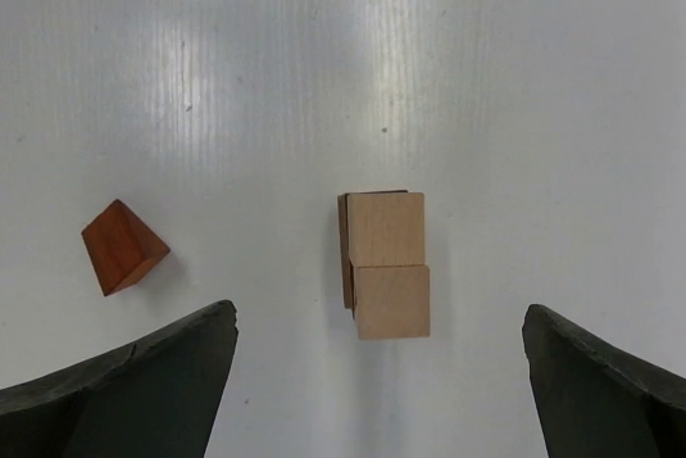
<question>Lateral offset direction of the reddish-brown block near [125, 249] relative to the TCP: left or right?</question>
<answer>left</answer>
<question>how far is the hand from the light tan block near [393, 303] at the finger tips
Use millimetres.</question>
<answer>approx. 56 millimeters</answer>
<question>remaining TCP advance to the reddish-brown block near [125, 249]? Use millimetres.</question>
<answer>approx. 85 millimeters</answer>
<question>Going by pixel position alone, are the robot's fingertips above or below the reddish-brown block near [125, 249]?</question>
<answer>below</answer>
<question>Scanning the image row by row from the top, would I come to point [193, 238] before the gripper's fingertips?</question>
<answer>yes</answer>
